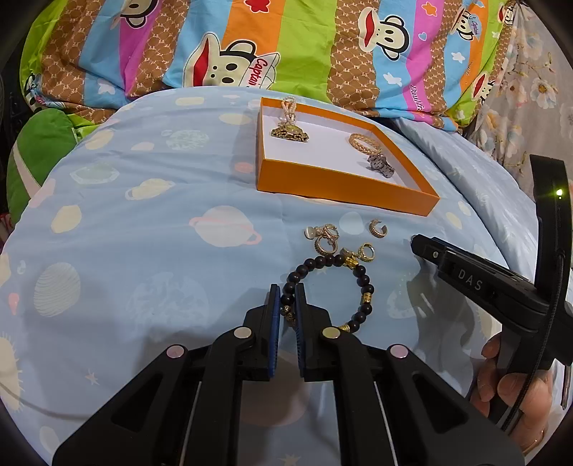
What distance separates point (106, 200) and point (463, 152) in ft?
2.586

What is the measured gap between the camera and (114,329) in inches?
3.36

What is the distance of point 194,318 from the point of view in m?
0.106

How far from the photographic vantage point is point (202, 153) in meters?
0.206

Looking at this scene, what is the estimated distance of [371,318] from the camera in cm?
13.0

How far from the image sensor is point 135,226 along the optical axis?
0.132m

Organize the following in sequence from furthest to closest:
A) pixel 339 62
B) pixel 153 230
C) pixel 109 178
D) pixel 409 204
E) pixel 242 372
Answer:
pixel 339 62 → pixel 409 204 → pixel 109 178 → pixel 153 230 → pixel 242 372

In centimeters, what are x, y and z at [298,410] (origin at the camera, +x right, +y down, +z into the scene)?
(0.6, 9.0, 8.5)

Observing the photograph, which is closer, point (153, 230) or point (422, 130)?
point (153, 230)

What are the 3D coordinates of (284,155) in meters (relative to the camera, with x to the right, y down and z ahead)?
(-0.003, -0.085, 0.233)

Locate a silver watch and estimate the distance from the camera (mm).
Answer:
(380,166), 263 mm

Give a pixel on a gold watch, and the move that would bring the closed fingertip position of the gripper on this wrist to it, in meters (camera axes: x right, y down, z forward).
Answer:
[290,130], offset (0.006, -0.166, 0.130)

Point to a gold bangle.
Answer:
(365, 143)

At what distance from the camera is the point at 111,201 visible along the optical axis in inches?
5.49

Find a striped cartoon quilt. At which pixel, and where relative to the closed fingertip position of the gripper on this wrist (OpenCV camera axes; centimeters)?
(287, 47), offset (0.2, -47.6, 25.5)

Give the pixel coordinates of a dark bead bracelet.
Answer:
(360, 283)

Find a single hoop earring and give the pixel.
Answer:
(379,228)

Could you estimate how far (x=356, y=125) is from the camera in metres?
0.335

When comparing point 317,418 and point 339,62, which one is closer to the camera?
point 317,418

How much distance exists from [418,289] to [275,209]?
135 millimetres

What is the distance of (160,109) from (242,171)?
21.5 cm

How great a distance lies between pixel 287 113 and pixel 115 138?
242 mm

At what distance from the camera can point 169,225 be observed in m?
0.140
